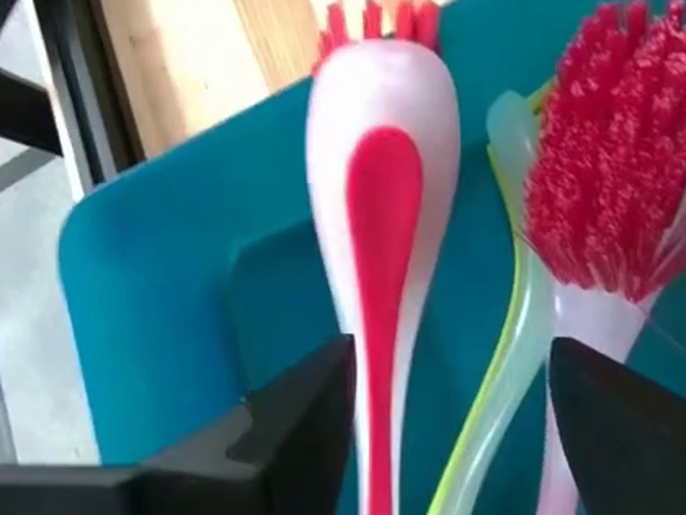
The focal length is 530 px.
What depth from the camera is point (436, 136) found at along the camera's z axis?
106 millimetres

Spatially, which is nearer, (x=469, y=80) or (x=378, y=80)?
(x=378, y=80)

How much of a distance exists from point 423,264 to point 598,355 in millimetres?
41

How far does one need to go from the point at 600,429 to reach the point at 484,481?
9.9 cm

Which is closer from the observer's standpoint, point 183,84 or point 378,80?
point 378,80

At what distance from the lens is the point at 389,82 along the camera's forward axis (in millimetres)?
102

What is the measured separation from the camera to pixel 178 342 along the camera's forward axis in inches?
7.38

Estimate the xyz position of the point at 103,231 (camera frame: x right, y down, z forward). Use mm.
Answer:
(-72, -8, 172)

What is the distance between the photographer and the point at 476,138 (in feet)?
0.575

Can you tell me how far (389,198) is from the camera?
0.106 metres

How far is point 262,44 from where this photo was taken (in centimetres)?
22.8

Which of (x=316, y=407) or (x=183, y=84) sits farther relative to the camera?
(x=183, y=84)

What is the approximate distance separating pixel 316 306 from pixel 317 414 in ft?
0.411

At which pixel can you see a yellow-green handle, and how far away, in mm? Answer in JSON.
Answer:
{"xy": [531, 319], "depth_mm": 155}

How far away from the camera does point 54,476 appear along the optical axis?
0.122ft

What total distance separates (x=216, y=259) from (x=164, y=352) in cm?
4.4

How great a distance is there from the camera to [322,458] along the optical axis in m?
0.077

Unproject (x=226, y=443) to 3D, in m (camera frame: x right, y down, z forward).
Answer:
(-0.014, 0.022, 0.064)
